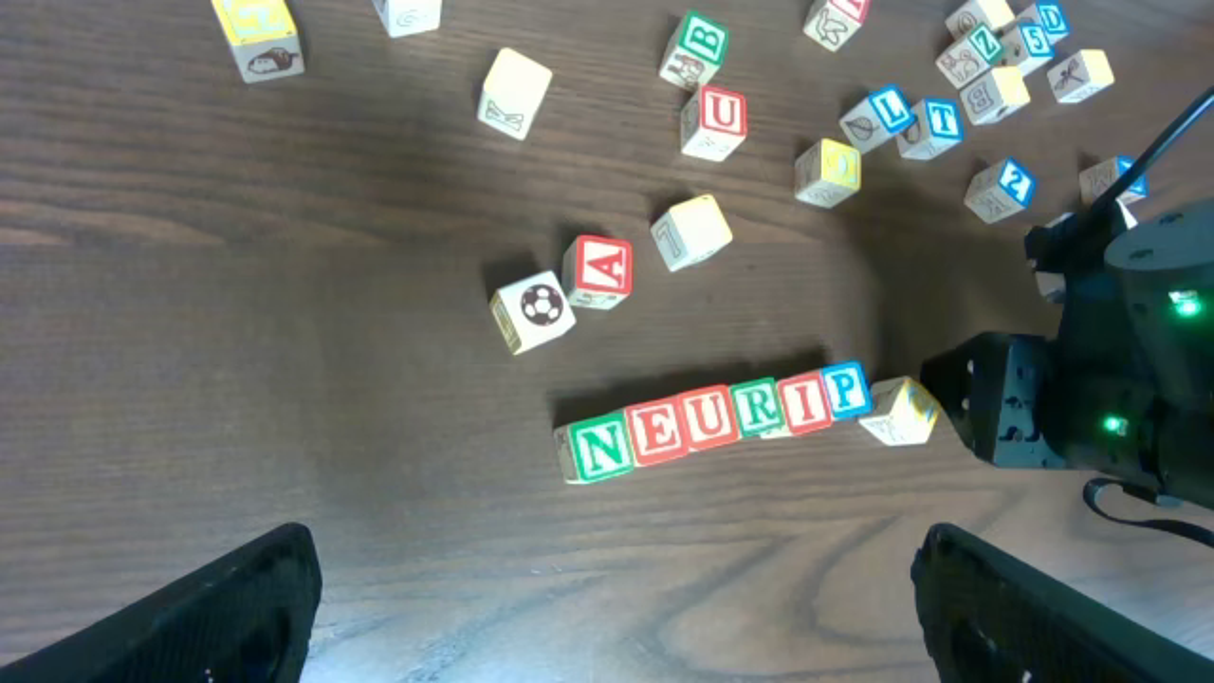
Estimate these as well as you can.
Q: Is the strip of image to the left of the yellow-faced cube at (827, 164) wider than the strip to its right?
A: yes
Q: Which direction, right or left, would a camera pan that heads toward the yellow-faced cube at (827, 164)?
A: right
